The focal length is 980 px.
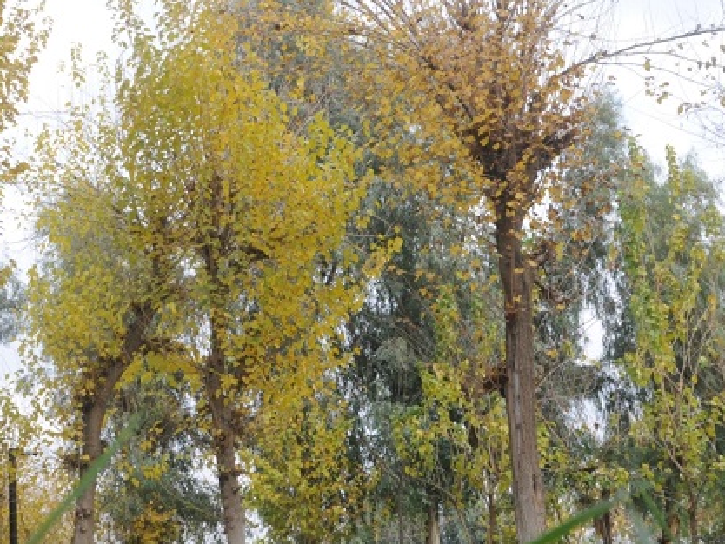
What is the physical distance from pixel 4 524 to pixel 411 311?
14.1 m

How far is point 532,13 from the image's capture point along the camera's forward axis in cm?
942

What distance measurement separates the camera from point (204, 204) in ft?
43.4

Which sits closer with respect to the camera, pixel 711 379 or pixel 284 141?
pixel 284 141

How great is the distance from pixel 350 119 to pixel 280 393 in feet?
26.5

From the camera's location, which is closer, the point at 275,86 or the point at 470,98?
the point at 470,98

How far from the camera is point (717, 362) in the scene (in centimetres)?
1921

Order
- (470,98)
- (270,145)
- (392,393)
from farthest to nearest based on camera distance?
(392,393)
(270,145)
(470,98)

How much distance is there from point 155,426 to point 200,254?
238 inches

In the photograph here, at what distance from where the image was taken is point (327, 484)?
19390 mm

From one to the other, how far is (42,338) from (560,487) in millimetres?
8346

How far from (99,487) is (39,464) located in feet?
8.47

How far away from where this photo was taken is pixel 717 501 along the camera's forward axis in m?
18.9

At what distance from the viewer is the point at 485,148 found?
385 inches

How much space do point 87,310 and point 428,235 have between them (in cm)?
784

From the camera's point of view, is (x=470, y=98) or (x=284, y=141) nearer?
(x=470, y=98)

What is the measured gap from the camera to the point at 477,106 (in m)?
9.30

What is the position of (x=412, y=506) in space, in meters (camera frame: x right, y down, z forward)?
(1.00, 4.67, 19.53)

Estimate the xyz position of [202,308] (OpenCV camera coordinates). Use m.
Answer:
(-2.12, 0.48, 12.90)

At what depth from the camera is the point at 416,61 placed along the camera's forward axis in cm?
934

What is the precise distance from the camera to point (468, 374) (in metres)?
13.3

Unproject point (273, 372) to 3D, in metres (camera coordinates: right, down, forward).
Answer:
(-1.38, 1.57, 15.19)

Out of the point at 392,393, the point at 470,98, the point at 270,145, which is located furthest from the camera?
the point at 392,393
